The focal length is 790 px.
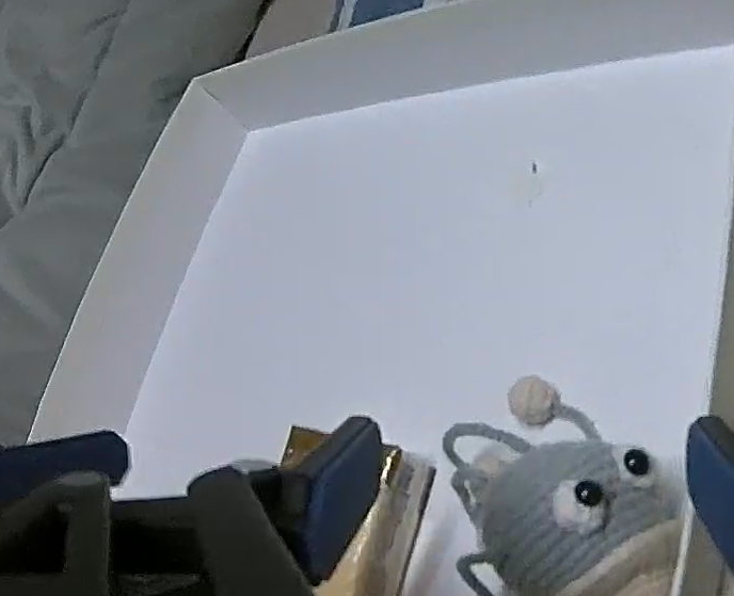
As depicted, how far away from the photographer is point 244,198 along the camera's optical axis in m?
0.446

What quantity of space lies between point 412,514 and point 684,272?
12.6 centimetres

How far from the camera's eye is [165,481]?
37.1 centimetres

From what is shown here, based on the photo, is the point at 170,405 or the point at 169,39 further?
the point at 169,39

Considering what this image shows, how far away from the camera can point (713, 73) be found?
0.283 meters

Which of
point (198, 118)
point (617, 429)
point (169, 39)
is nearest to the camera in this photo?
point (617, 429)

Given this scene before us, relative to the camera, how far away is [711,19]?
0.913 feet

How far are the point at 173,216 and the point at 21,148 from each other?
0.128 metres

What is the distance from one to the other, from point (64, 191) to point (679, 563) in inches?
16.60

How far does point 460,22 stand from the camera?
0.338 m

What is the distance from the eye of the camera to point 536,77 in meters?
0.344

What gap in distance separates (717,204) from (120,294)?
303 mm

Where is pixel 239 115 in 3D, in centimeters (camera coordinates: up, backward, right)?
(10.7, -46.7, -7.9)

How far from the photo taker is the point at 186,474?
363 mm

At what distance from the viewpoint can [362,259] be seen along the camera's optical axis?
0.356 metres

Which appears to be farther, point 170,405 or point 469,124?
point 170,405

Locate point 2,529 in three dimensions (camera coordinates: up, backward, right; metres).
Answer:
(-0.027, -0.083, -0.043)

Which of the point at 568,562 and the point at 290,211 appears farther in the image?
the point at 290,211

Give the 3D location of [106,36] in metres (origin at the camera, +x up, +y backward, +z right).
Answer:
(0.173, -0.509, -0.187)

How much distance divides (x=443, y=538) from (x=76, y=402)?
0.720ft

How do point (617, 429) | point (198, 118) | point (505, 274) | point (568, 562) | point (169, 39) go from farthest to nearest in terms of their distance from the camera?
point (169, 39)
point (198, 118)
point (505, 274)
point (617, 429)
point (568, 562)

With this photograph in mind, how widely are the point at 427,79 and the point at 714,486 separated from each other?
0.987ft

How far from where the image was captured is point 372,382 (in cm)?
31.8
